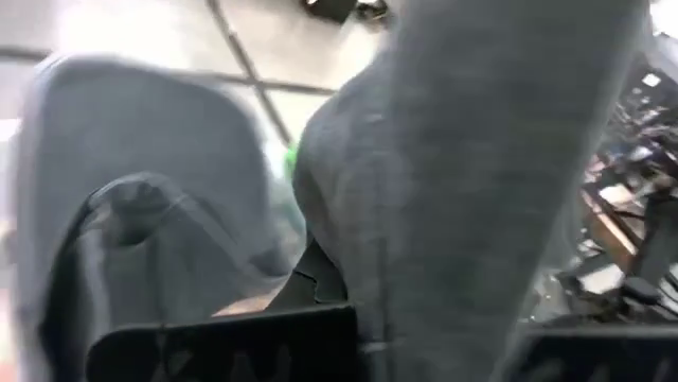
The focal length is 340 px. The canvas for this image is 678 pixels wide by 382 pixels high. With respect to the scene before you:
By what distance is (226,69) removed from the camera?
1903mm

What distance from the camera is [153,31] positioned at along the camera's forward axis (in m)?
1.753

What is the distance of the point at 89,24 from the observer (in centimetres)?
154.2

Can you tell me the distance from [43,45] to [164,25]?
0.618 m

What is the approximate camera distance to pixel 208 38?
197.6 cm

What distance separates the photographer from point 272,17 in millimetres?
2544

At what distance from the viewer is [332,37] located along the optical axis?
9.540 ft

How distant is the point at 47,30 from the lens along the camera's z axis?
1399 millimetres

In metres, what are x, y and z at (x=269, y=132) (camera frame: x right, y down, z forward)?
(-0.376, -0.319, 1.787)

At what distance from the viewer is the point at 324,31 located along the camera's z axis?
291.5cm

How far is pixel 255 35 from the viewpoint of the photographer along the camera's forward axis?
2264mm

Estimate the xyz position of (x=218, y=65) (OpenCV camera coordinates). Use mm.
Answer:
(-680, -708, 1886)

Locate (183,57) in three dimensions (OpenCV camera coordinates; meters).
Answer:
(-0.817, -0.700, 1.761)

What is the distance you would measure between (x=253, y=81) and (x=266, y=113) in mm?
255
